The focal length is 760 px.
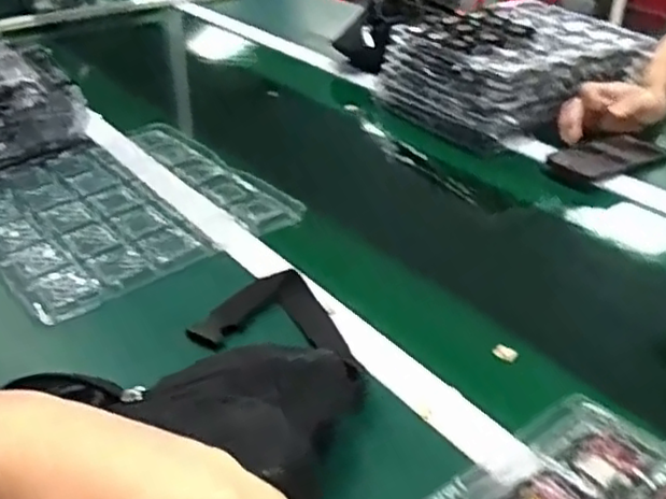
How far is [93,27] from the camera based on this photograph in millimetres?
1440

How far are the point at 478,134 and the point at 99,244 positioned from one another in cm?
52.6

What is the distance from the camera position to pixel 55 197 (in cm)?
89.2

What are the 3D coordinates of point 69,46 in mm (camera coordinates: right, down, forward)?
(-522, -402, 1486)

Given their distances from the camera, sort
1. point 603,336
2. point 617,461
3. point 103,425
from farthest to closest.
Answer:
point 603,336, point 617,461, point 103,425

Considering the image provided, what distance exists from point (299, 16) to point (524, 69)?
3.012 ft

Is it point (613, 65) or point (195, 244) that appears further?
point (613, 65)

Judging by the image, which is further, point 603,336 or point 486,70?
point 603,336

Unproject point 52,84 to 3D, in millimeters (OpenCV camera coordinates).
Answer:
(-352, -207, 939)

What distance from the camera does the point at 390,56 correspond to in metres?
1.136

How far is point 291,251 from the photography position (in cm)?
89.1

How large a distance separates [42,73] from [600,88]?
0.715 m

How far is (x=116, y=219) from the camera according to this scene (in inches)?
33.15

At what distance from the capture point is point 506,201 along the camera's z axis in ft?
3.605

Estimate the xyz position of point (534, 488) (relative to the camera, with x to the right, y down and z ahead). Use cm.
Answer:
(11.0, 13.1, 42.0)

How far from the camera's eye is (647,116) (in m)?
0.997

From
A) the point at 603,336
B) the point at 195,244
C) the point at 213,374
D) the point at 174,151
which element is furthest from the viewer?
the point at 603,336

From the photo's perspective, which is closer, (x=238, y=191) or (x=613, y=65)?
(x=238, y=191)

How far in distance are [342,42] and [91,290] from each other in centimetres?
74.6

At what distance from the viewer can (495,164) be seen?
104.6cm

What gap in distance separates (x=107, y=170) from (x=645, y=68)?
755mm

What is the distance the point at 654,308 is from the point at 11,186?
981mm

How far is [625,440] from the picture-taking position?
17.47 inches
